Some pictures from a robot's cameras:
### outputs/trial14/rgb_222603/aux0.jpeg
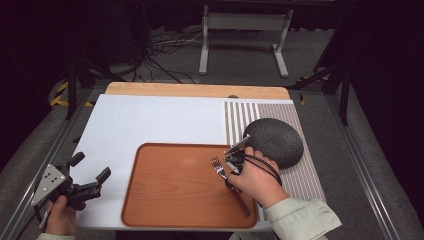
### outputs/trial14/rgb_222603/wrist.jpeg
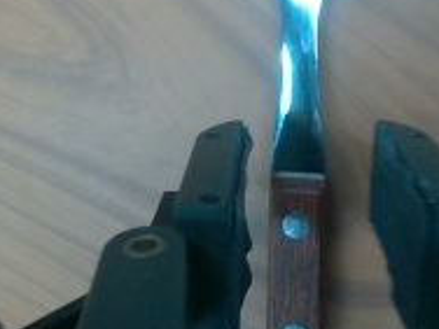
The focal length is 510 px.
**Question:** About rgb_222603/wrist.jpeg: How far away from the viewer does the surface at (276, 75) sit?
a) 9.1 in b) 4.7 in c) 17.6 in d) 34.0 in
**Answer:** b

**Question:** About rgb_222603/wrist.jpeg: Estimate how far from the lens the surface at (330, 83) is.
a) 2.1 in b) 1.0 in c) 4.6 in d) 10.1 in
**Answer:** c

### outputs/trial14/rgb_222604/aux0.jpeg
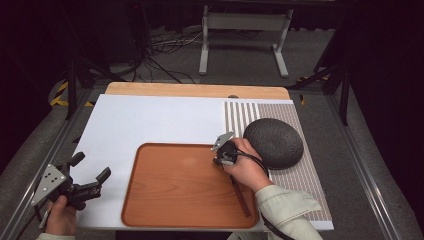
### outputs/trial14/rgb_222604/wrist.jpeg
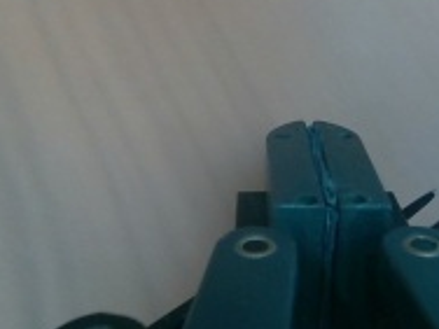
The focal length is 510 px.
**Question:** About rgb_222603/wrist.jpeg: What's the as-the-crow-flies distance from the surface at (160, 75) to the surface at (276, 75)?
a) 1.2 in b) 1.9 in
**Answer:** a

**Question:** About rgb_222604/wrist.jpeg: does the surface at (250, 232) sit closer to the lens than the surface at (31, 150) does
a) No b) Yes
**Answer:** b

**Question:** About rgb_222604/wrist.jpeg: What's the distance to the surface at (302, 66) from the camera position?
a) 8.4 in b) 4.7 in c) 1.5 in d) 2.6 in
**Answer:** b

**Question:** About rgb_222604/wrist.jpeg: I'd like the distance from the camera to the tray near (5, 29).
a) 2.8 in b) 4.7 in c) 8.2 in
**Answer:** b

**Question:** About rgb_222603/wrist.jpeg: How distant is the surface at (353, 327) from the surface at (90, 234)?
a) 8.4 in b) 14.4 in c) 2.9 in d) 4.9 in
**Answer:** c

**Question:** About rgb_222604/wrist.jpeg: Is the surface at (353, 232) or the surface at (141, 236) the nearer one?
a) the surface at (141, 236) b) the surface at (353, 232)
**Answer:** b

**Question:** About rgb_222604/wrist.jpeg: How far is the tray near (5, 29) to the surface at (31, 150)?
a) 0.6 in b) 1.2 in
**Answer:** b

